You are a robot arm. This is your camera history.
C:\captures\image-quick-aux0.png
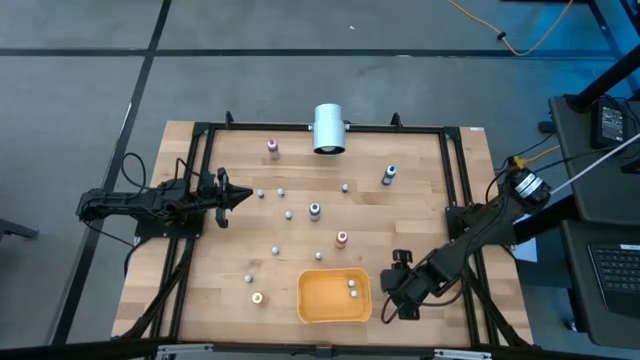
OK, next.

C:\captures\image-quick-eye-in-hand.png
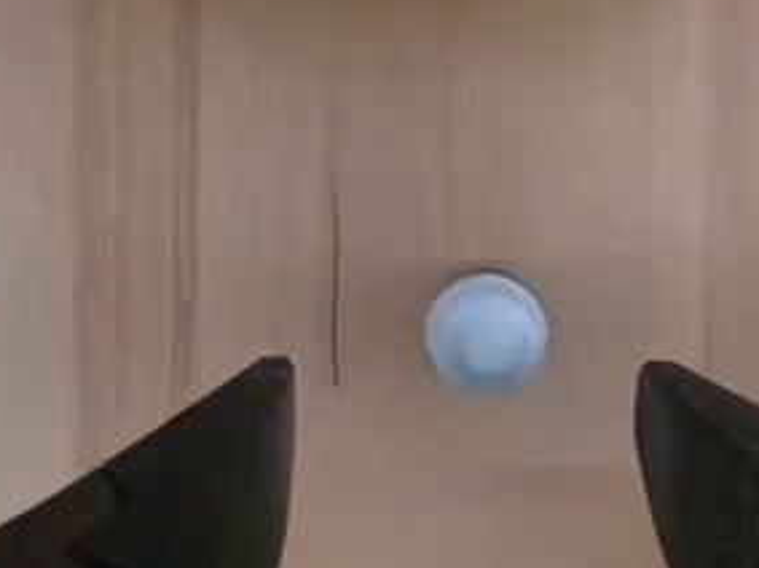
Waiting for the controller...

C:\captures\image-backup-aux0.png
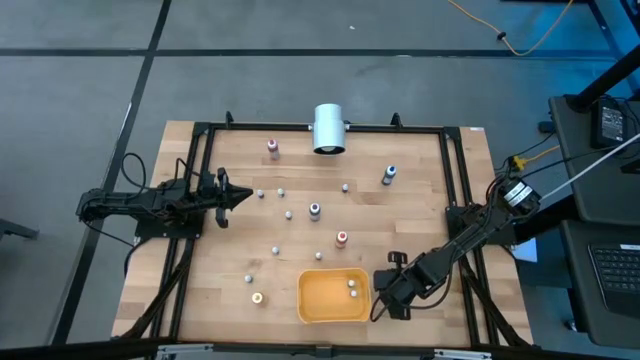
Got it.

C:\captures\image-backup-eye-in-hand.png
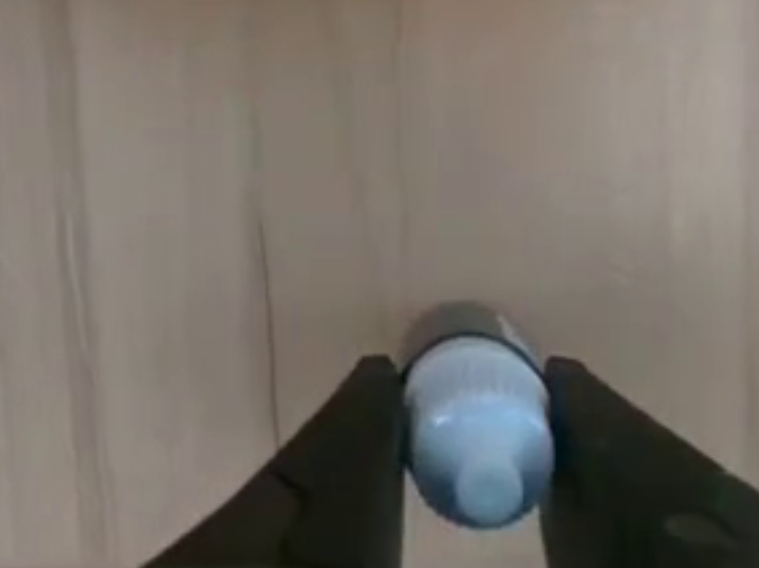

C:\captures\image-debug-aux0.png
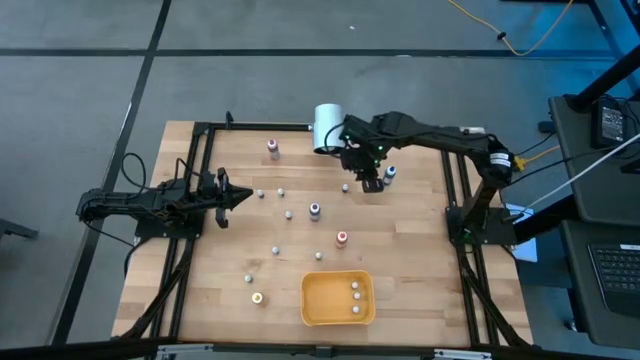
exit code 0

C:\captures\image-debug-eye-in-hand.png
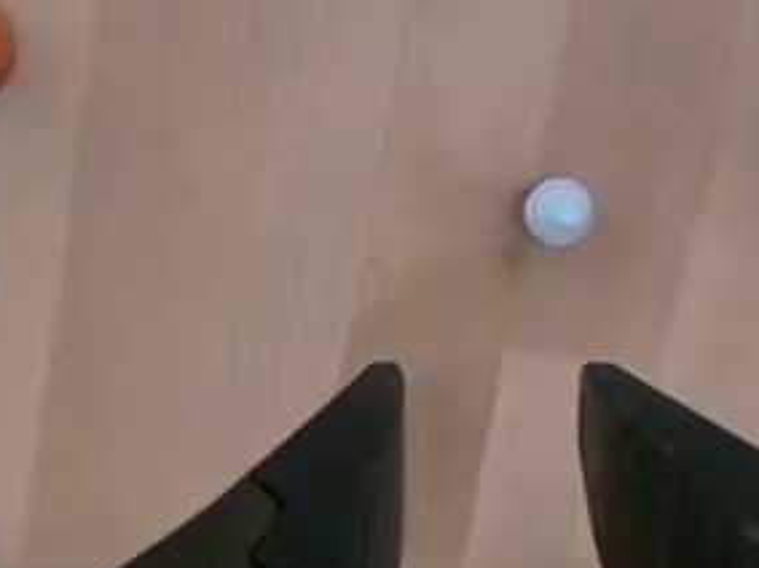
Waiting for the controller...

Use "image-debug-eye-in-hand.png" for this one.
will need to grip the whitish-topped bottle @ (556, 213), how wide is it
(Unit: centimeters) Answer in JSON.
{"value_cm": 2.0}

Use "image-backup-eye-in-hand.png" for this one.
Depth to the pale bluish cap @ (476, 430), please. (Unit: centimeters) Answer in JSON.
{"value_cm": 8.2}

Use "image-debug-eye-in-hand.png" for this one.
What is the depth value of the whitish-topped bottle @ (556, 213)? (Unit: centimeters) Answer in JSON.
{"value_cm": 22.8}

